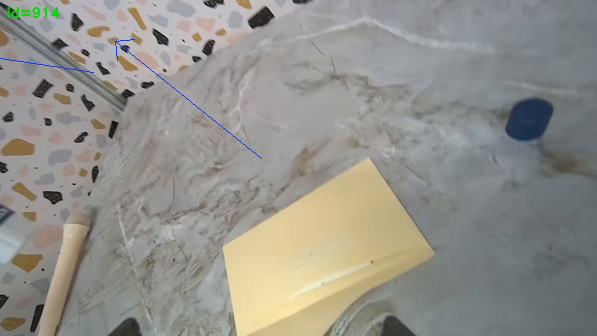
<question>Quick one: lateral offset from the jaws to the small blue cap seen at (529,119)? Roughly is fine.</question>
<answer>0.22 m to the right.</answer>
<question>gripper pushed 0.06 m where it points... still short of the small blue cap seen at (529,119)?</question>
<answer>Yes.</answer>
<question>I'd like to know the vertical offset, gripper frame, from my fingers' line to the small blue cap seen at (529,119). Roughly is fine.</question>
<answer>0.04 m up.</answer>
